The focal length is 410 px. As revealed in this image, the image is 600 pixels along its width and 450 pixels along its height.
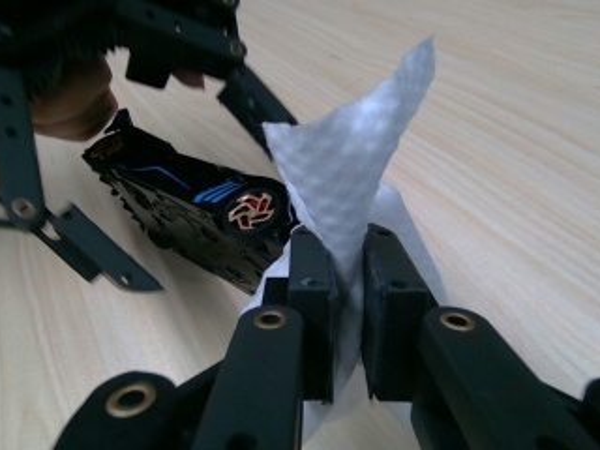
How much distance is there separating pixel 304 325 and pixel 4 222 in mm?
113

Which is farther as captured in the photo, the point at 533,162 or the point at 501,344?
the point at 533,162

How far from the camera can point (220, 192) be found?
149 mm

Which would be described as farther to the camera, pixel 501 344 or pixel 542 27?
pixel 542 27

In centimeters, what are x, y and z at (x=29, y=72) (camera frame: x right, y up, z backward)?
(-9.0, 5.1, -13.5)

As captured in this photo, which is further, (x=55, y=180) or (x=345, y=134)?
(x=55, y=180)

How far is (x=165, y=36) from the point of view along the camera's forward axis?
15.0 centimetres

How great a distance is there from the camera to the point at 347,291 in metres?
0.091

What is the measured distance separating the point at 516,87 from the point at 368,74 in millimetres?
101

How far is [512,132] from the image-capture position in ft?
0.767

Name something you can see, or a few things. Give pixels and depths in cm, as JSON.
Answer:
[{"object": "crumpled white wipe", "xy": [353, 160], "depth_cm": 8.6}]

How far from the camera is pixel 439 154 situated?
0.234m

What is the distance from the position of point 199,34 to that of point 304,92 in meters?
0.156

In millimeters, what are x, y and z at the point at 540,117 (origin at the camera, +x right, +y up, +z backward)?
(141, 63, -237)

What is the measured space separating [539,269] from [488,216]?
0.114 feet

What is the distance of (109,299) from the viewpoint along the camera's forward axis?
212 millimetres

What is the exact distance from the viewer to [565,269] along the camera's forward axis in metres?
0.174

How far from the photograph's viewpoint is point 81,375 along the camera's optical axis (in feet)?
0.610
